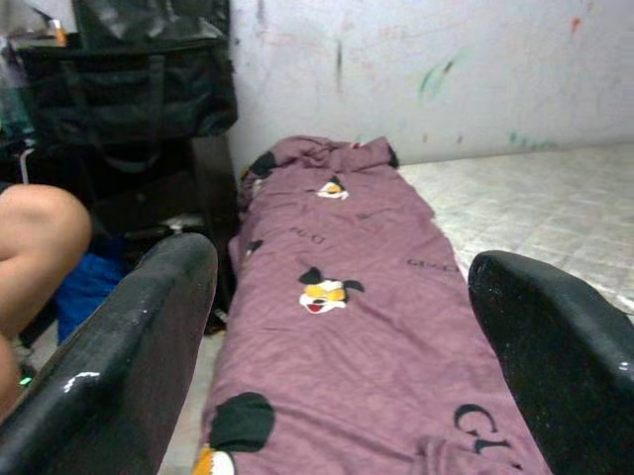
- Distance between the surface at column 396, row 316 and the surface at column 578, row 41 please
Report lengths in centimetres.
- That's roughly 113.7 cm.
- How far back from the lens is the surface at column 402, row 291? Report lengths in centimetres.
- Roughly 69.2 cm.
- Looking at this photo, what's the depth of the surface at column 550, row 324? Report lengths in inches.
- That's 2.8 in.
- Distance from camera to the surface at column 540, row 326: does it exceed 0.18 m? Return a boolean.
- false
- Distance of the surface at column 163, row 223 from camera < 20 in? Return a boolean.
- false
